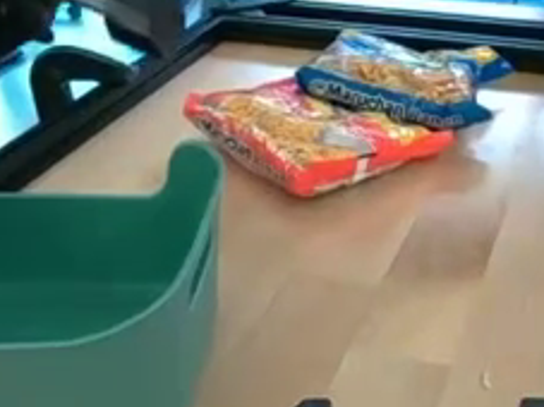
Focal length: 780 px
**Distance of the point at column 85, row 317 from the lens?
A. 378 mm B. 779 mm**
A.

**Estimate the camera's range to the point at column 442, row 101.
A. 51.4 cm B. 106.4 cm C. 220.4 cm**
A.

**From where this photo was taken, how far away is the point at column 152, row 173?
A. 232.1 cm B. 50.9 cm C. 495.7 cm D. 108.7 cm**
B.

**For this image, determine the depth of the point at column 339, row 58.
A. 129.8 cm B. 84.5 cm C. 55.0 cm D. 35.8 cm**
C.

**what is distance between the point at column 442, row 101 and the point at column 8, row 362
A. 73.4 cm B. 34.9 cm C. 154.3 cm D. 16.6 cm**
B.

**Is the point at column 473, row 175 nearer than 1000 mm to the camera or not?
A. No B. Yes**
B.

